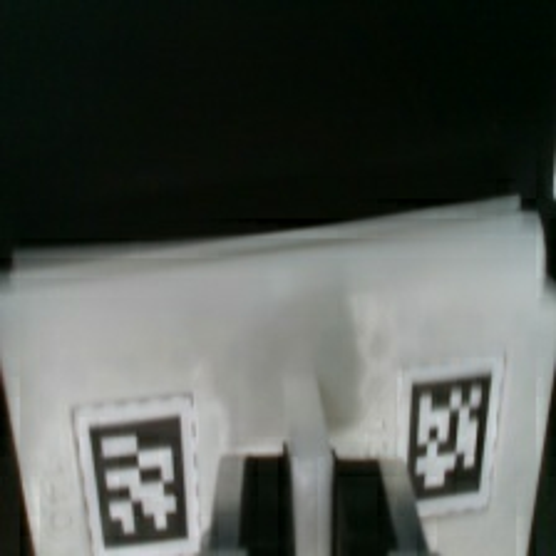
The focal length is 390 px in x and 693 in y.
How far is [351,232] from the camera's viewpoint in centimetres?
10.8

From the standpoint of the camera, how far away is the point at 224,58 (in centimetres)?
9.2

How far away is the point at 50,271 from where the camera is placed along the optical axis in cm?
10.1

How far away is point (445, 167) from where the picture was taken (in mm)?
105

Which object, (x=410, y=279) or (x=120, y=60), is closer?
(x=120, y=60)

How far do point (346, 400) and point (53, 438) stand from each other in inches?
3.27

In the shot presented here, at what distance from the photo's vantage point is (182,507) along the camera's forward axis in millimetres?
118

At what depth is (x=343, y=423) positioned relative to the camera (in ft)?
0.387

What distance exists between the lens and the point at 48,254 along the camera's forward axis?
0.101 meters

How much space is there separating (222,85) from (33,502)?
87 millimetres

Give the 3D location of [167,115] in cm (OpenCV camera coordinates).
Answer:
(-2.7, -2.1, 9.3)

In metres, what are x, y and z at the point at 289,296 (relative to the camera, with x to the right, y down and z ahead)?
(0.002, 0.004, 0.108)

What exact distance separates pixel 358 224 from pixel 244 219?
3.1 centimetres

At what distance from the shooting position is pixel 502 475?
0.420 ft

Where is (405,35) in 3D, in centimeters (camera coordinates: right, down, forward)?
(3.0, -3.2, 9.6)

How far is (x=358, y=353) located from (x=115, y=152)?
0.235 ft

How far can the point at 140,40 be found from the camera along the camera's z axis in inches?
3.51

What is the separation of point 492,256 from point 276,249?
0.062m

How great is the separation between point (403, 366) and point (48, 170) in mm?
98
